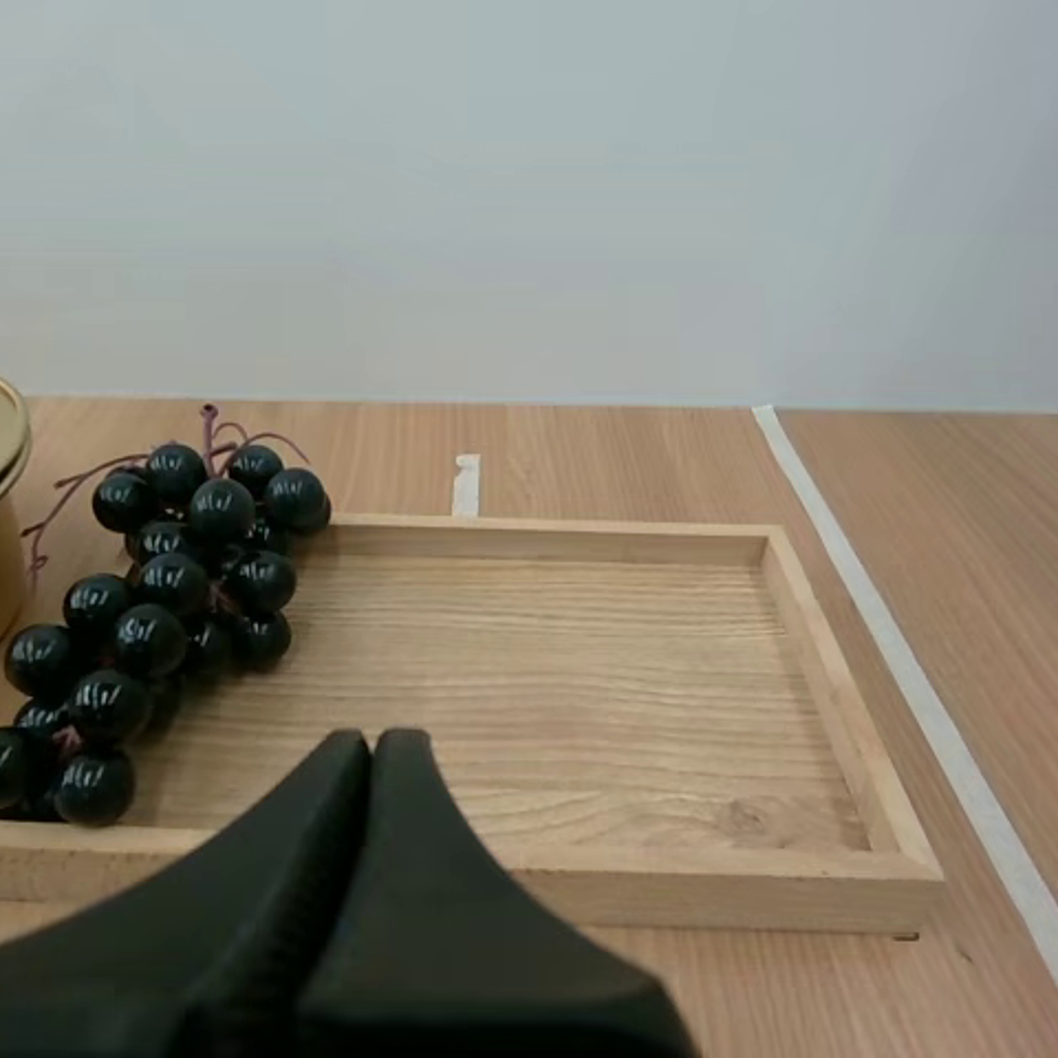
one of the grapes width across - 2.0 centimeters
more distant of the grapes / the tray - the tray
